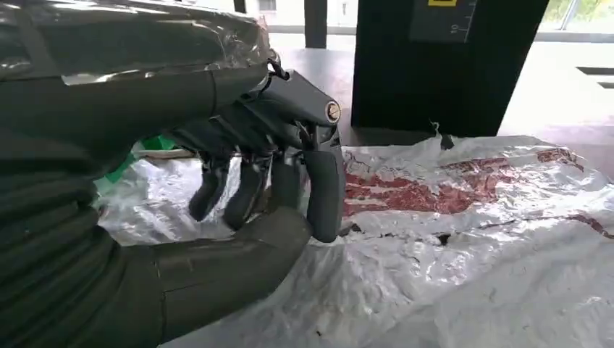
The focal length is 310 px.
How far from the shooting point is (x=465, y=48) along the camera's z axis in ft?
0.821

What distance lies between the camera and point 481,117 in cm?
28.0

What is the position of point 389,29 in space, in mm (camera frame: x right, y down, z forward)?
(64, -121, 255)

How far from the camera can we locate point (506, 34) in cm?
23.8

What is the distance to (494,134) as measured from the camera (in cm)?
28.8

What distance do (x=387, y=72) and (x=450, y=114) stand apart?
0.233ft

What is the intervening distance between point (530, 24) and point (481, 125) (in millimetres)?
87

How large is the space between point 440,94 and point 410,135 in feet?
0.151

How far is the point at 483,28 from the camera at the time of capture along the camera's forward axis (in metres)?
0.239

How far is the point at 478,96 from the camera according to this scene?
0.270 metres

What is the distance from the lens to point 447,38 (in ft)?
0.817

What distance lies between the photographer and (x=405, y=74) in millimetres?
274

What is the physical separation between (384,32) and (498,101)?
117 mm

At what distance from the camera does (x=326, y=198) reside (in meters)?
0.151

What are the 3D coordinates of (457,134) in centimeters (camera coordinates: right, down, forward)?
(14.0, -3.9, 29.5)

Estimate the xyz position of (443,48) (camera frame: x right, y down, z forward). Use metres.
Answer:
(0.109, -0.105, 0.254)
